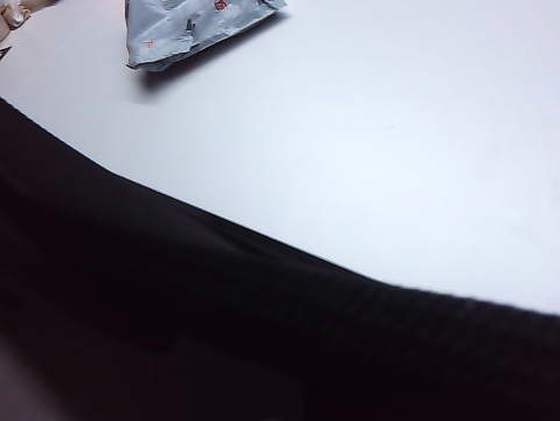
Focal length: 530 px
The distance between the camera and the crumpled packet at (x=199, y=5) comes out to 72.3 centimetres.
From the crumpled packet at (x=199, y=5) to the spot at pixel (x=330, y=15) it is 19.8 centimetres.
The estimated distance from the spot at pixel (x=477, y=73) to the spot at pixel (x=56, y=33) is 91.6 centimetres.
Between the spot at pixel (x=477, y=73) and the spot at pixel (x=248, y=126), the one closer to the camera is the spot at pixel (x=477, y=73).
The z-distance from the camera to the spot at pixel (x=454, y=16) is 51.3 centimetres.
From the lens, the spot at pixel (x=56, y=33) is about 109.2 centimetres away.
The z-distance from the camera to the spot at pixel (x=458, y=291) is 33.4 centimetres.
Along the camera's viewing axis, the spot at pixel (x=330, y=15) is 62.4 centimetres out.
